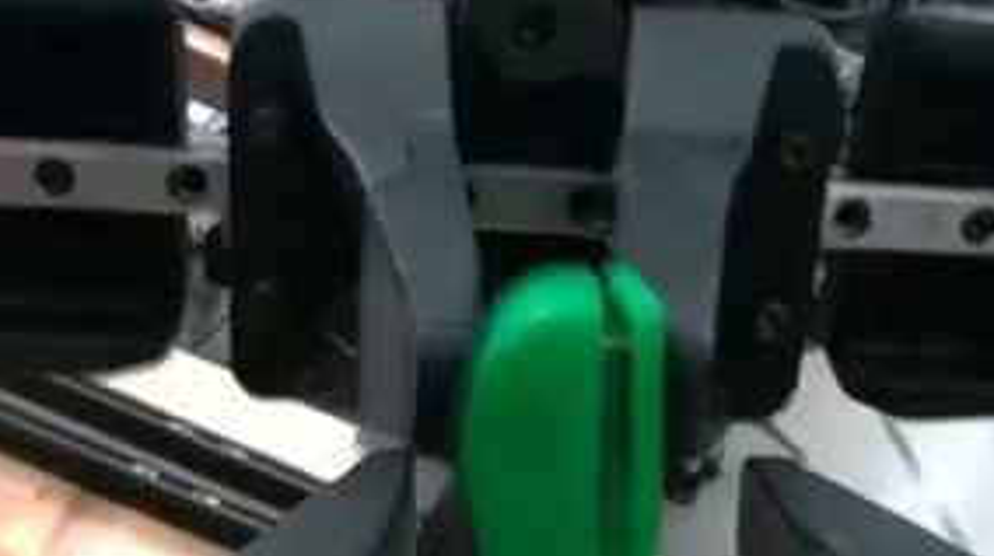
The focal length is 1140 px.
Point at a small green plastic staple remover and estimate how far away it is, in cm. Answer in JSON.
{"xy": [561, 445], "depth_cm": 9.2}
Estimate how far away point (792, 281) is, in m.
0.162
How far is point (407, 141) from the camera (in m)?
0.133
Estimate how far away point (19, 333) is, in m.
0.176
